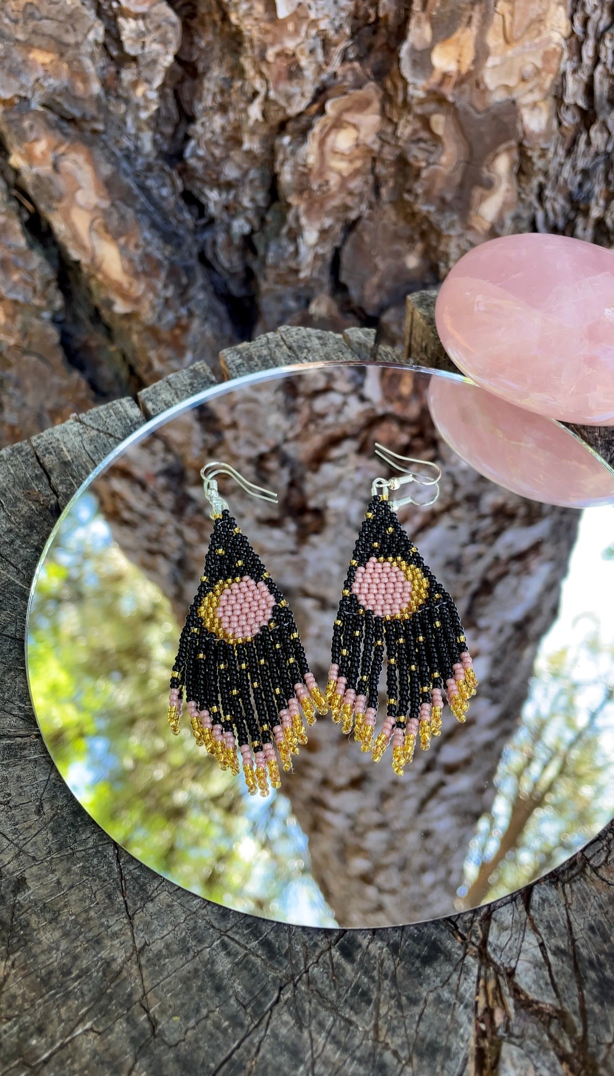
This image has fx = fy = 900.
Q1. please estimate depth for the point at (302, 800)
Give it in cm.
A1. 16.6 centimetres

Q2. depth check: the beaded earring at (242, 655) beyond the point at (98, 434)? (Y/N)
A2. N

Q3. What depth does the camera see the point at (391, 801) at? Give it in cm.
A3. 16.6 centimetres

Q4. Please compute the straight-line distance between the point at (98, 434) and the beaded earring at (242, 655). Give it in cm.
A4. 6.8 centimetres

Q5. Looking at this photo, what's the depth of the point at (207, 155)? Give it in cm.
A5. 26.7 centimetres

